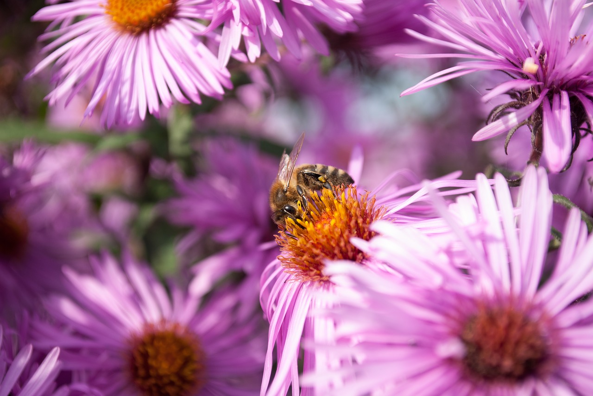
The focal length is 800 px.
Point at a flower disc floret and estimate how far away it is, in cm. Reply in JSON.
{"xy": [327, 232], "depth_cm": 10.8}
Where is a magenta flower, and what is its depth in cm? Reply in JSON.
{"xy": [309, 262], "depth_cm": 10.7}
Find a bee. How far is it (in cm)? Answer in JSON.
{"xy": [300, 184], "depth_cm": 12.5}
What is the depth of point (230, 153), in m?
0.147
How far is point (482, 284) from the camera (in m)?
0.088
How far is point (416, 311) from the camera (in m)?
0.084
